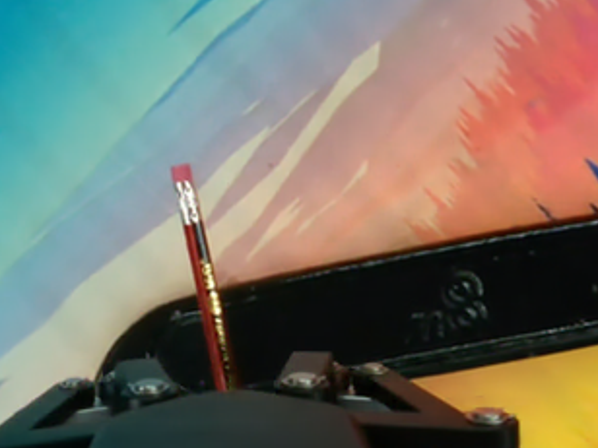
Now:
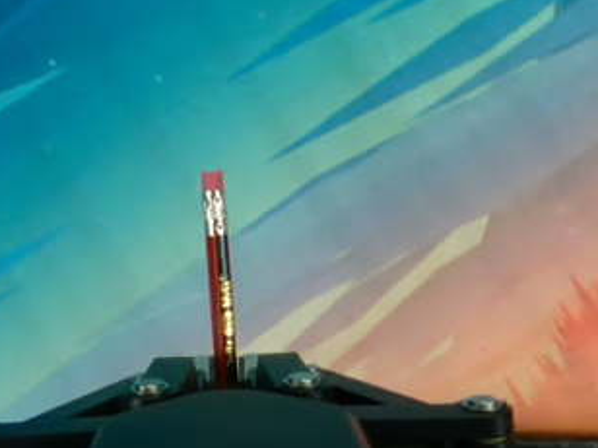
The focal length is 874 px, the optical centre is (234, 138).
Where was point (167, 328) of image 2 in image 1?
[104, 207]
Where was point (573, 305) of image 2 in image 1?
[472, 107]
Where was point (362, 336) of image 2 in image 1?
[284, 178]
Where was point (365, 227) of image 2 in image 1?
[269, 76]
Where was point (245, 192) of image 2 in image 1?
[152, 68]
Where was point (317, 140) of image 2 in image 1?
[208, 3]
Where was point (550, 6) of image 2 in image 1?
out of view
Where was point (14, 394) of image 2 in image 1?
out of view
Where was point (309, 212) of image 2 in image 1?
[214, 72]
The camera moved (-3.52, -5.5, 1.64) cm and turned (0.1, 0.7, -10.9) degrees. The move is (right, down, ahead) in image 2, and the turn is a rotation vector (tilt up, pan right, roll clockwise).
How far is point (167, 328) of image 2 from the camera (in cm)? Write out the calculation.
In image 1: (104, 207)
Lens distortion: small
Without the rotation = (104, 207) rotated by (-0.1, -0.7, 10.9) degrees = (82, 182)
Disparity in y = 182 - 328 = -146 px
Pixels from centre = 182 - 138 = 44 px
Depth = (focal length * move down - pixels from centre * move ahead) / disparity = (874 * (-5.5) - 44 * 1.64) / (-146) = (-4807 - 72.16) / (-146) = -4879.16 / (-146) = 33.4 cm
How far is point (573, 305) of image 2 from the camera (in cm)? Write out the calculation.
In image 1: (472, 107)
Lens distortion: small
Without the rotation = (472, 107) rotated by (-0.1, -0.7, 10.9) degrees = (462, 153)
Disparity in y = 153 - 305 = -152 px
Pixels from centre = 153 - 138 = 15 px
Depth = (focal length * move down - pixels from centre * move ahead) / disparity = (874 * (-5.5) - 15 * 1.64) / (-152) = (-4807 - 24.6) / (-152) = -4831.6 / (-152) = 31.8 cm
